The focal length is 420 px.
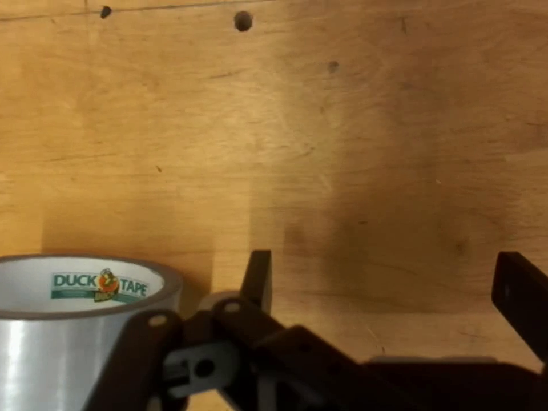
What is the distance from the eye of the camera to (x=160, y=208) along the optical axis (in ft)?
0.722

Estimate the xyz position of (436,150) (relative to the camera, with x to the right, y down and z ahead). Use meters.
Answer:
(0.077, -0.026, 0.194)

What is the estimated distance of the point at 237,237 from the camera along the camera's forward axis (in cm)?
21.4

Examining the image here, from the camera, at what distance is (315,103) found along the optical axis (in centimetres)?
20.2

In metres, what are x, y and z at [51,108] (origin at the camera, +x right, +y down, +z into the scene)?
(-0.114, -0.050, 0.226)

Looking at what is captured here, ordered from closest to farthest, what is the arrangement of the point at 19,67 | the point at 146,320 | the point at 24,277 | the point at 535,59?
the point at 146,320
the point at 535,59
the point at 24,277
the point at 19,67

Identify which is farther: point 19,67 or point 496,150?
point 19,67

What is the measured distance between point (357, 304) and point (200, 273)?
0.082 m

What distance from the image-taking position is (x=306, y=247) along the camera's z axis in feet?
0.683

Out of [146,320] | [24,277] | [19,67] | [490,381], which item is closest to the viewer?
[490,381]

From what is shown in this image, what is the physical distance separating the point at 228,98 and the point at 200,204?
0.179ft

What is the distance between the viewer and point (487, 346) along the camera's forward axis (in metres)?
0.196

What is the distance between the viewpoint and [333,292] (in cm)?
20.8

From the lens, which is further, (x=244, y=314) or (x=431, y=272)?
(x=431, y=272)

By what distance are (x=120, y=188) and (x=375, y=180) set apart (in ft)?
0.428

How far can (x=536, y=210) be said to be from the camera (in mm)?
187

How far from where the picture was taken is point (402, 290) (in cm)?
20.2

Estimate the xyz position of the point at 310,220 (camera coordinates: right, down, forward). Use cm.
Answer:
(1.8, 0.8, 20.7)

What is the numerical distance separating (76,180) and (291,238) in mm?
117

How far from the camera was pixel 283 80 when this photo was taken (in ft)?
0.669

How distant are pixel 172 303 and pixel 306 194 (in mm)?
80
